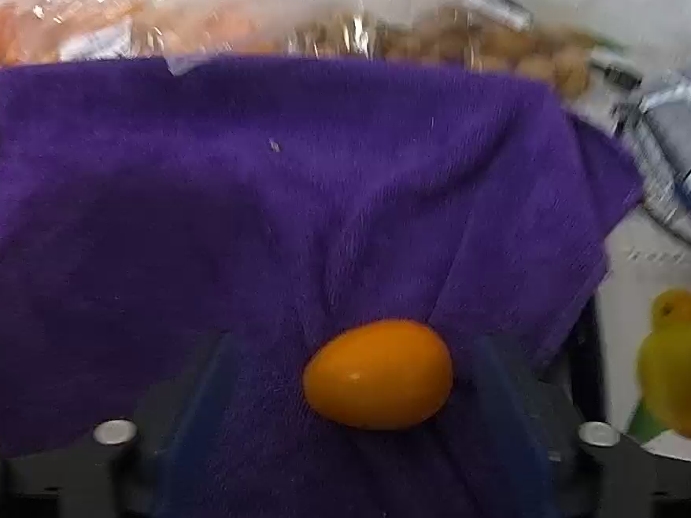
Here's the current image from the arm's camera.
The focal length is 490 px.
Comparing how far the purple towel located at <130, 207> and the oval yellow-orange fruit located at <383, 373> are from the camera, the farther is the purple towel.
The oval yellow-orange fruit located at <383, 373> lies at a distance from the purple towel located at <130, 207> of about 5 in.
